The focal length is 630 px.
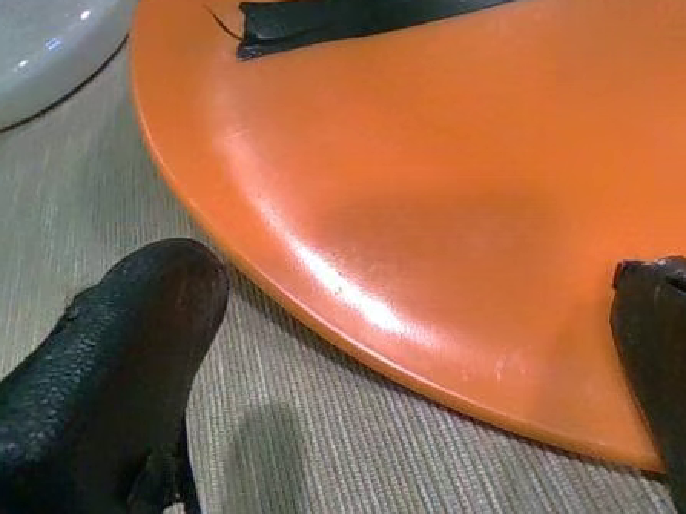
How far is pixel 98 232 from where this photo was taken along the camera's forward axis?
18.0cm

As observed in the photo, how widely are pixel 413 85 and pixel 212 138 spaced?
0.049 m

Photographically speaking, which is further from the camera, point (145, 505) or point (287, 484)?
point (287, 484)

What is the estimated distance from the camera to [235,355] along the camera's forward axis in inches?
5.42

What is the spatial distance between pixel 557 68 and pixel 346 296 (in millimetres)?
69

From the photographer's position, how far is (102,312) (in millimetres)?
72

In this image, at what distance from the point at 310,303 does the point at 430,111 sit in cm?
5.3

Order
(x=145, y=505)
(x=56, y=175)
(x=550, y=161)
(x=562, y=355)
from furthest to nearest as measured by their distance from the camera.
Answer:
1. (x=56, y=175)
2. (x=550, y=161)
3. (x=562, y=355)
4. (x=145, y=505)

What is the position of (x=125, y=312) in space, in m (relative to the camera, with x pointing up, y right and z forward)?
(-0.006, -0.025, 0.074)

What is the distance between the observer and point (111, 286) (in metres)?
0.077

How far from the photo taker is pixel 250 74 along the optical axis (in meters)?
0.157

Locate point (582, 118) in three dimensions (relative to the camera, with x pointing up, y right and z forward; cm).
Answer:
(2.8, 4.9, 12.5)

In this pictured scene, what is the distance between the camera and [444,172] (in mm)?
131

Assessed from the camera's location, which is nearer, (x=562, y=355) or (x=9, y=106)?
(x=562, y=355)

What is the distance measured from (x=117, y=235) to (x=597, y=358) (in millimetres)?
130

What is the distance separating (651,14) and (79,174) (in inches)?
6.62

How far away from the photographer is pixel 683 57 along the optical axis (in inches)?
4.86

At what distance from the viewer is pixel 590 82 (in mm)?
129

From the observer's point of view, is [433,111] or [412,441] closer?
[412,441]

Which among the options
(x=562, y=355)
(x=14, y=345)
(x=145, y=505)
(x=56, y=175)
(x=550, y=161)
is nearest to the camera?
(x=145, y=505)

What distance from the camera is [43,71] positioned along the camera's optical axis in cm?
22.4

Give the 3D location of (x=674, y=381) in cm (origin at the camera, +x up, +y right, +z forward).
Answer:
(-1.7, 4.4, 8.3)

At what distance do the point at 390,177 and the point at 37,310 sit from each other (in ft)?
0.337
